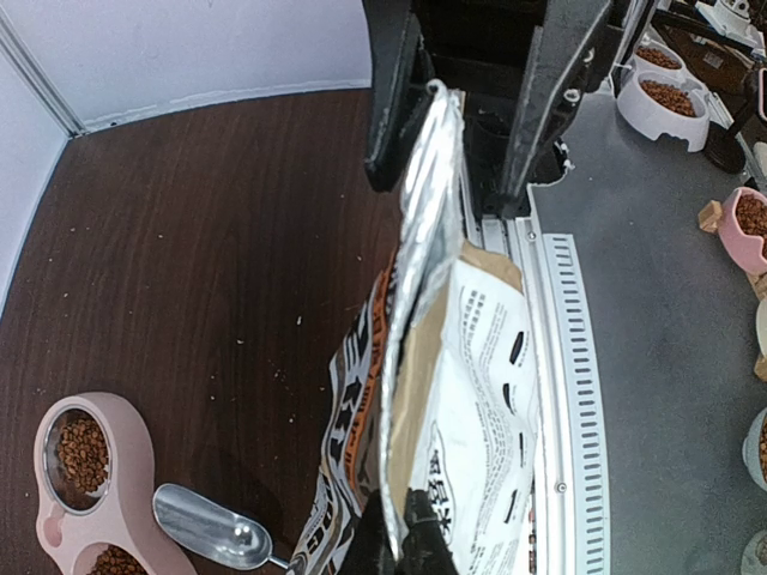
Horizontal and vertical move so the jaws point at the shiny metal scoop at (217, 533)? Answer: Move the gripper 161 mm to the left and 227 mm down.
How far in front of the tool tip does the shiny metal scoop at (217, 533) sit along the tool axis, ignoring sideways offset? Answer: 120 mm ahead.
